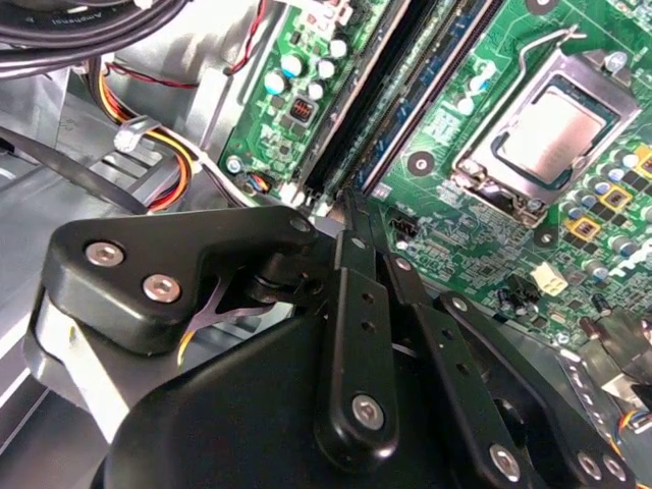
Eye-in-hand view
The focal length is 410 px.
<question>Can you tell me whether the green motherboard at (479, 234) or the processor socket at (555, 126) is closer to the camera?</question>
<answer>The processor socket is the nearer one.</answer>
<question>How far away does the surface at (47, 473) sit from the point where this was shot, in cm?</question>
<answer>Around 15.3 centimeters.</answer>
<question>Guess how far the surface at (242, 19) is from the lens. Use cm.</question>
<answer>About 16.8 centimeters.</answer>
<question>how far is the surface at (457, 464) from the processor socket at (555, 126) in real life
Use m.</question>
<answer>0.147 meters or so.</answer>
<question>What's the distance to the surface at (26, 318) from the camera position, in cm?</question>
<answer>About 8.9 centimeters.</answer>
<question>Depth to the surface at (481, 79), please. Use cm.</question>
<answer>16.1 centimeters or so.</answer>
